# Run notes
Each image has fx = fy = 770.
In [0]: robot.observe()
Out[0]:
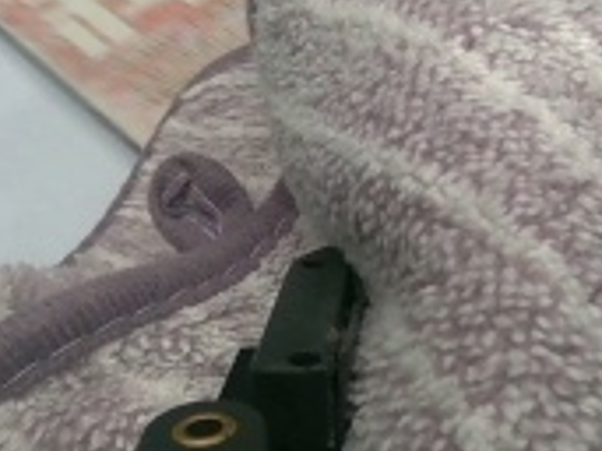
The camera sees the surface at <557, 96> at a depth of 9.0 centimeters.
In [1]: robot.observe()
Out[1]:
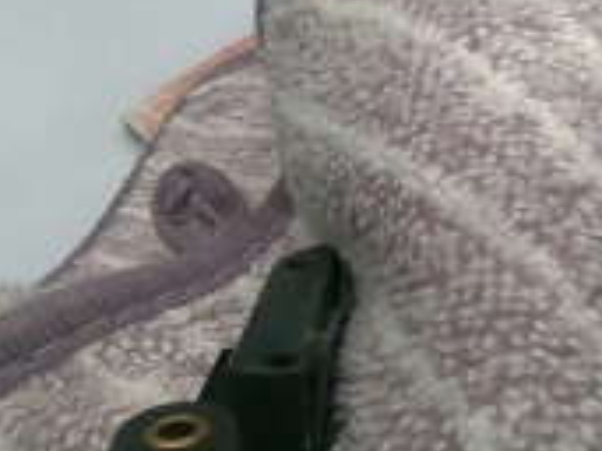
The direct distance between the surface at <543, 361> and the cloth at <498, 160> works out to 2.4 centimeters.
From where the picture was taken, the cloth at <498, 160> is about 8.3 centimeters away.
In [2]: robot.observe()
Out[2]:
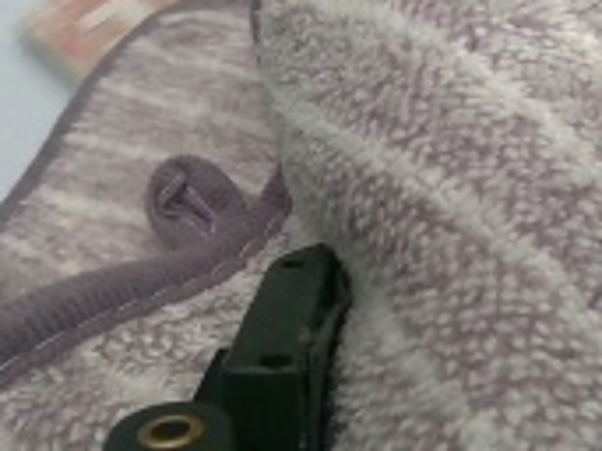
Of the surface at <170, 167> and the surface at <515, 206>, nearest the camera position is the surface at <515, 206>.
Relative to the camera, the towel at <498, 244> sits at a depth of 7.8 centimeters.
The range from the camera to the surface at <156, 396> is 9.8 centimeters.
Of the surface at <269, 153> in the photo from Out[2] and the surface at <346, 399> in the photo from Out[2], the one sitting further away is the surface at <269, 153> in the photo from Out[2].
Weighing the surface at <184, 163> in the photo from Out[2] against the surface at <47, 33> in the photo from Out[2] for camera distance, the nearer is the surface at <184, 163> in the photo from Out[2].
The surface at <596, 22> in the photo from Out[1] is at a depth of 9.3 centimeters.
